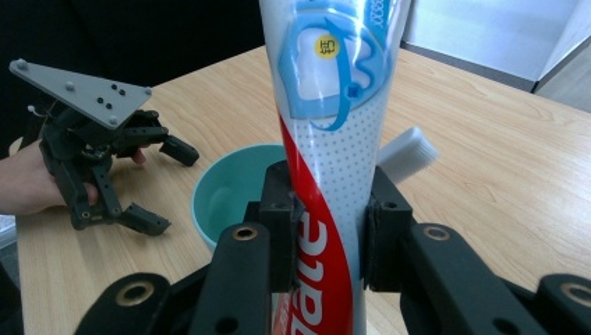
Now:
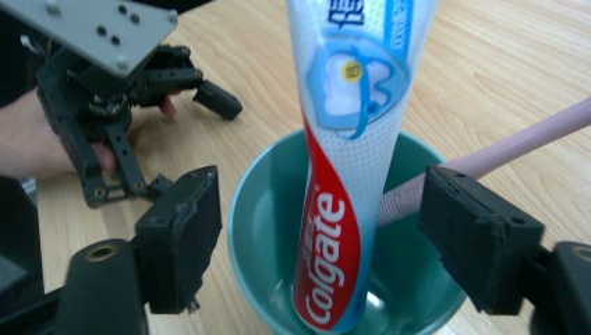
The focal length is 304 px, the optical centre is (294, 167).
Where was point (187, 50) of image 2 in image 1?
[156, 114]
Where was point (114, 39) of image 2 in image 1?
[108, 105]
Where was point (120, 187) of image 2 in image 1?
[99, 214]
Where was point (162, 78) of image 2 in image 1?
[136, 134]
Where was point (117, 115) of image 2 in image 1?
[102, 159]
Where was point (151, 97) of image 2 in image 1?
[127, 148]
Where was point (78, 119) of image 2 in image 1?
[71, 162]
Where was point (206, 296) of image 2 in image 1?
hidden
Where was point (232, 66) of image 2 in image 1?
[192, 126]
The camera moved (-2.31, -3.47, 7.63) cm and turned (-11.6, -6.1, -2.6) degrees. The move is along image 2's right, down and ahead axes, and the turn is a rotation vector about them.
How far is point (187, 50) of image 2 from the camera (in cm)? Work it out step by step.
Match in image 1: (156, 114)
Lens distortion: small
Corrected for the turn = (156, 114) rotated by (11.6, 6.1, 2.6) degrees = (191, 45)
Disparity in y = 45 - 50 = -5 px, too small to triangulate
Depth by eye ≈ 25.7 cm
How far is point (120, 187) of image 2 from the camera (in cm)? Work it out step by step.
Match in image 1: (99, 214)
Lens distortion: small
Corrected for the turn = (99, 214) rotated by (11.6, 6.1, 2.6) degrees = (143, 144)
Disparity in y = 144 - 187 = -43 px
Pixels from centre = 144 - 167 = -23 px
Depth = (focal length · move down - pixels from centre · move ahead) / disparity = (304 · (-3.47) - (-23) · 7.63) / (-43) = (-1054.88 - (-175.49)) / (-43) = -879.39 / (-43) = 20.5 cm
